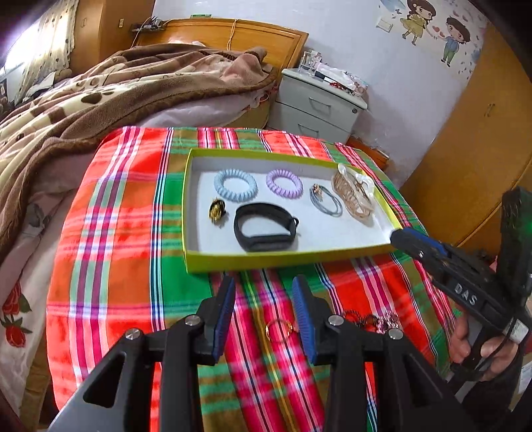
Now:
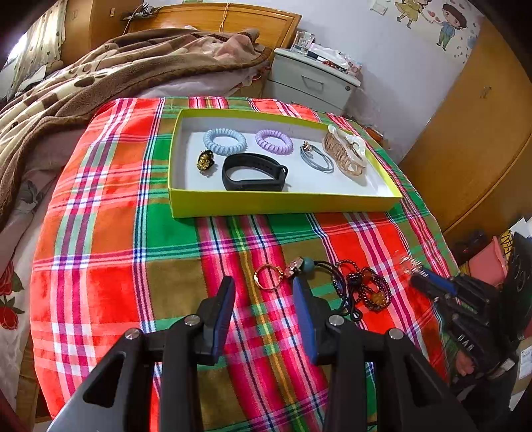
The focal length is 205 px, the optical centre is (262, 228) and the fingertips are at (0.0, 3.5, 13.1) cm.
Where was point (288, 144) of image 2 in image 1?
[298, 187]
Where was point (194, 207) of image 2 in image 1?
[208, 264]
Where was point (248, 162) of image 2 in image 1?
[259, 211]
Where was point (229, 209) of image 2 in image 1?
[242, 265]
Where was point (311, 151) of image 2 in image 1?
[320, 193]
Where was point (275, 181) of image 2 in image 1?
[286, 236]
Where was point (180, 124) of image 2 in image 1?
[190, 165]
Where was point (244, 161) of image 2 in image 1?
[255, 210]
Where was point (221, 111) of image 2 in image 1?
[232, 151]
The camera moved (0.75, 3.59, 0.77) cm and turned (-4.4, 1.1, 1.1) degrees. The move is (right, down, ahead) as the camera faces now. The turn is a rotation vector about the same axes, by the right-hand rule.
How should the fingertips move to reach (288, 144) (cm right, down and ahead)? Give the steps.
Match in image 1: (298, 187)
Lens distortion: too large to triangulate
Estimated depth ≈ 25.3 cm
Right of the camera ≈ 3.4 cm
Down from the camera ≈ -11.1 cm
Offset = (right, down, depth) − fingertips = (3.4, -11.1, 25.3) − (0.0, 3.5, 13.1) = (3.4, -14.6, 12.2) cm
Would closing now pinch that exact spot? no
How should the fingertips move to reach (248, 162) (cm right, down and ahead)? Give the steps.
Match in image 1: (259, 211)
Lens distortion: too large to triangulate
Estimated depth ≈ 21.1 cm
Right of the camera ≈ -1.5 cm
Down from the camera ≈ -7.0 cm
Offset = (right, down, depth) − fingertips = (-1.5, -7.0, 21.1) − (0.0, 3.5, 13.1) = (-1.5, -10.5, 8.0) cm
Would closing now pinch that exact spot? no
